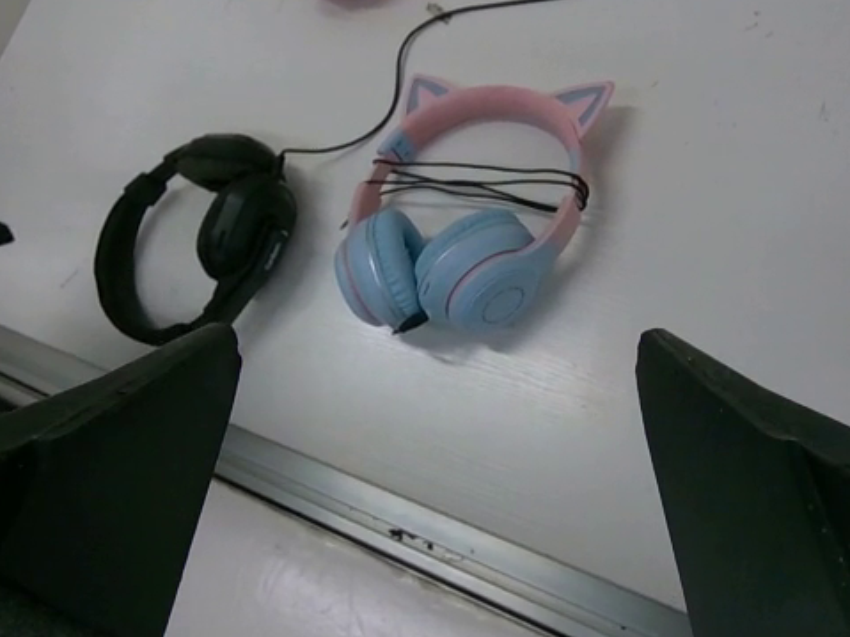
To make more packing room between the gripper and the padded headband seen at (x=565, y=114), which direction should the padded headband be pushed, as seen from the camera, right or left?
right
To keep clear of the earcup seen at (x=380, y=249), should the operator jog the gripper to the right or left, as seen in the camera image?
right
If the photo is revealed on screen with an upward wipe, which of the padded headband or the earcup shows up first?
the earcup
Would telling the robot to swing its gripper leftward in the camera frame send it toward it or away from it, with respect to the padded headband?
away from it
